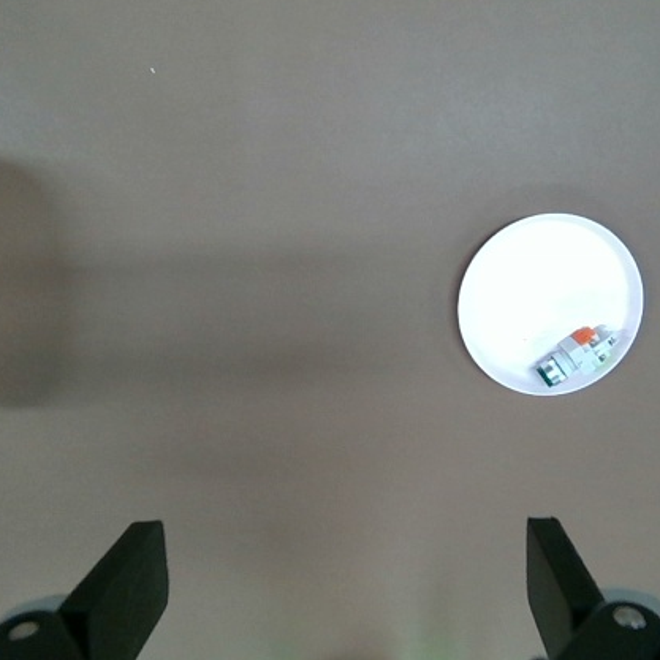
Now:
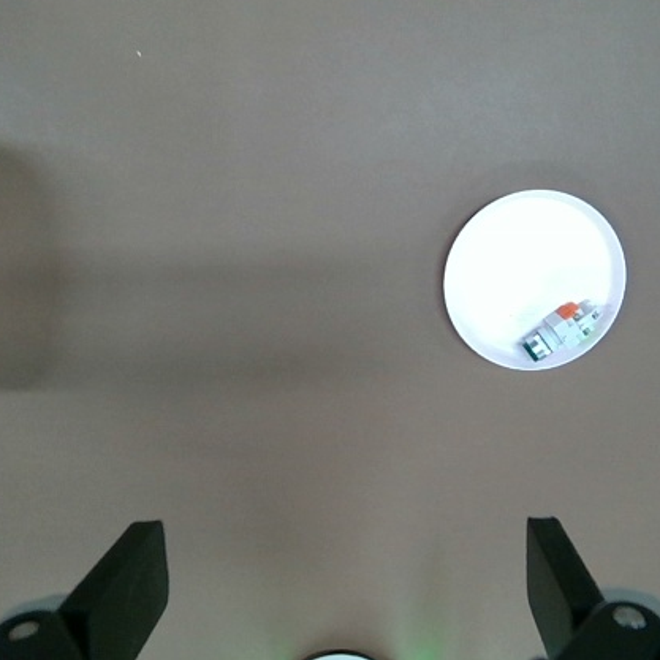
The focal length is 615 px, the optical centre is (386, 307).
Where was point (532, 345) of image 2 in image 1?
[547, 370]
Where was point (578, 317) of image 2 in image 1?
[594, 343]
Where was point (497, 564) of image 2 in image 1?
[506, 590]
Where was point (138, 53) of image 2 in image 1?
[151, 68]
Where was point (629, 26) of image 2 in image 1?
[650, 48]
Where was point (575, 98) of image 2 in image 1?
[594, 121]
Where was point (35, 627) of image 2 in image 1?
on the gripper
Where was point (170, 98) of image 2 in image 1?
[183, 115]
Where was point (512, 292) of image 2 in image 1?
[526, 315]
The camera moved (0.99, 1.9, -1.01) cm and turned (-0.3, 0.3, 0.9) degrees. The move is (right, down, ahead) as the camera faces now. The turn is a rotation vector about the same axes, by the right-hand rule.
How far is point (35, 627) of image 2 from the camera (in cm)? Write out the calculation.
In image 1: it moves with the camera, so can't triangulate
Estimated depth: about 10.4 cm
